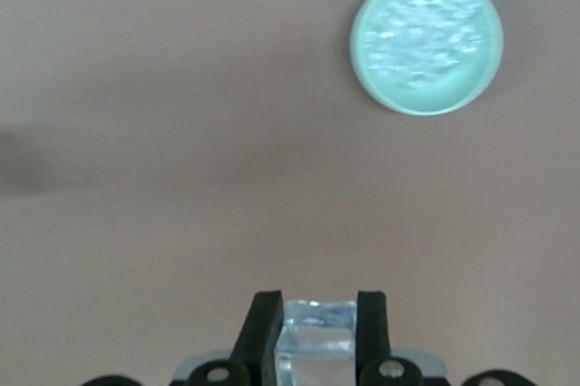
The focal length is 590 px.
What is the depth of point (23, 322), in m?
0.700
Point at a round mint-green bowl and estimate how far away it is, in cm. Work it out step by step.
Pixel: (451, 90)
Opposite edges: (350, 43), (502, 43)
Span in pixels = 502 − 350 = 152 px
Actual span ≈ 14.2 cm
Depth = focal length × actual span ÷ span in pixels = 590 × 14.2 ÷ 152 = 55.1 cm
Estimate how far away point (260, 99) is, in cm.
62.2
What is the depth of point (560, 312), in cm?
66.8
